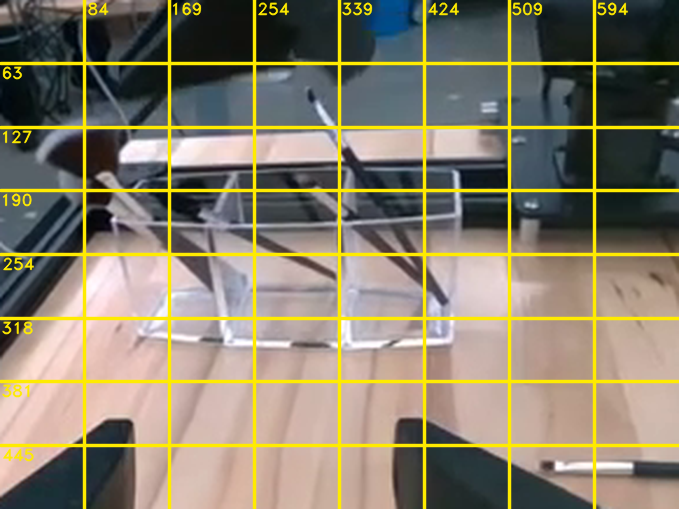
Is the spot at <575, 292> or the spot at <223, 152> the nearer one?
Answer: The spot at <575, 292>.
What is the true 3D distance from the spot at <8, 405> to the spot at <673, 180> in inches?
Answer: 16.6 inches.
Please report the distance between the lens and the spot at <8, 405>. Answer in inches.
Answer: 15.3 inches.
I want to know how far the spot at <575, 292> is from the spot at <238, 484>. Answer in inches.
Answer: 9.1 inches.
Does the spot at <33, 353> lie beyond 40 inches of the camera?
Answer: No.
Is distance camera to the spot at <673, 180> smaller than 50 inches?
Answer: Yes.
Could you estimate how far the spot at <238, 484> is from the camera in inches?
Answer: 13.2 inches.
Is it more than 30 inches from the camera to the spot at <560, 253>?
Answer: No.
